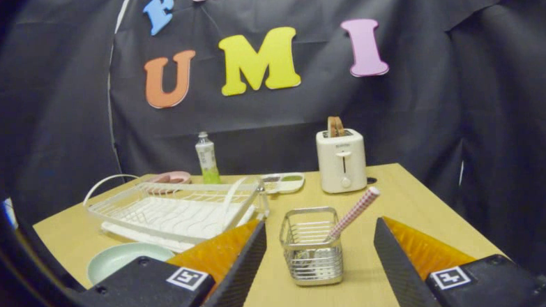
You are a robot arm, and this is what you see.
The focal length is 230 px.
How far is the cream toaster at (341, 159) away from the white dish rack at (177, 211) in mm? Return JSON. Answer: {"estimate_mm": 468}
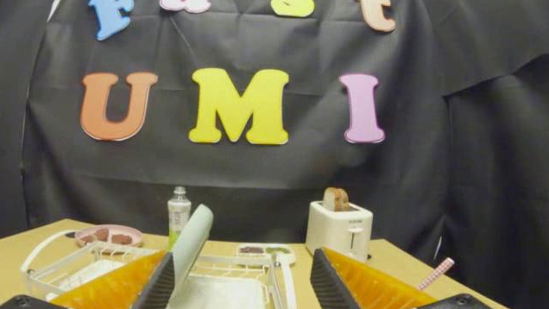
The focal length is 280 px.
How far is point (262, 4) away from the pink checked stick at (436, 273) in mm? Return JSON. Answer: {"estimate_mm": 1203}
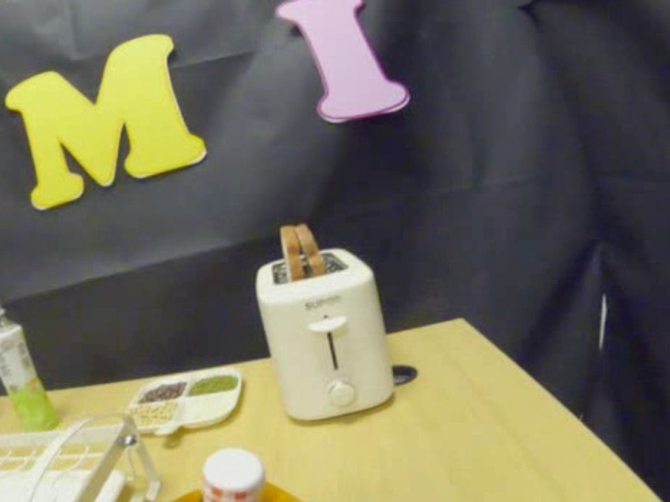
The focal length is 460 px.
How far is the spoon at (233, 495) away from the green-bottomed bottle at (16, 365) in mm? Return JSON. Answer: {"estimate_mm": 609}
